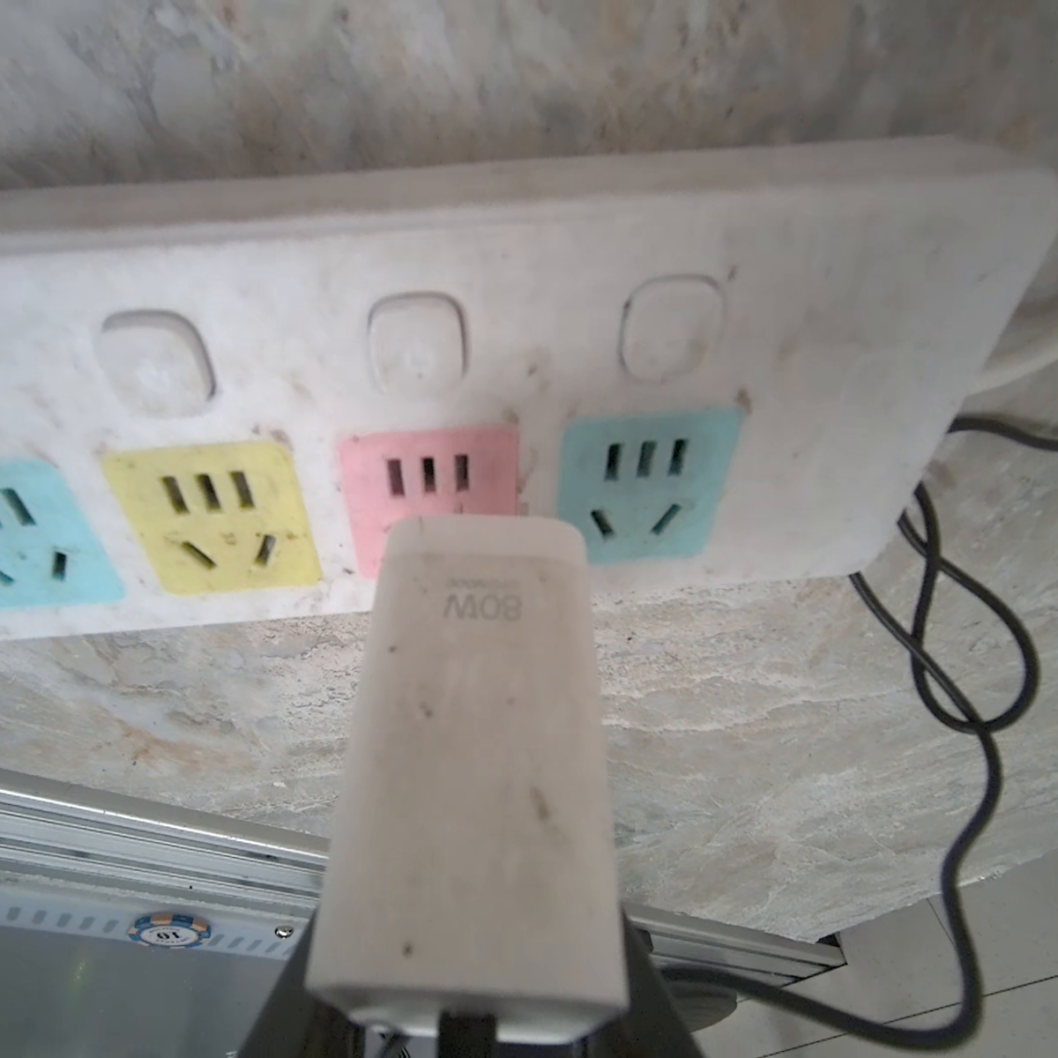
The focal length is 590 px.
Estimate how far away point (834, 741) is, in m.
0.259
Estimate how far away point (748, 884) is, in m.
0.364
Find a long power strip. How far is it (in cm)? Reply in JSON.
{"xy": [86, 409], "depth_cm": 10.4}
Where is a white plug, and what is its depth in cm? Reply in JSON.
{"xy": [469, 905], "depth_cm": 6.5}
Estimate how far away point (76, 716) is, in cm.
20.6
